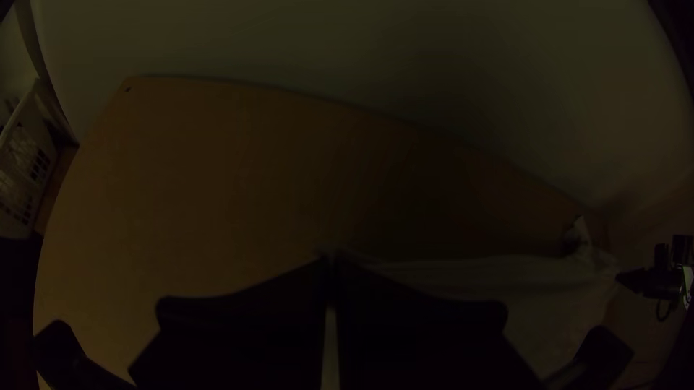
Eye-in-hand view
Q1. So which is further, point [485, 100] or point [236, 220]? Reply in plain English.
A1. I'd go with point [485, 100].

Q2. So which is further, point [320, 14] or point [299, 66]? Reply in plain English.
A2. I'd go with point [299, 66].

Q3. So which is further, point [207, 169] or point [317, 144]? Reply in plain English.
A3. I'd go with point [317, 144].

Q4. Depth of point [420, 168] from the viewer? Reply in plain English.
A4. 11.0 inches from the camera.

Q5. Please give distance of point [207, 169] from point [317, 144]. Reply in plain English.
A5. Roughly 4.6 inches in a straight line.

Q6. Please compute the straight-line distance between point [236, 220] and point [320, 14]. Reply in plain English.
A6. Close to 8.5 inches.

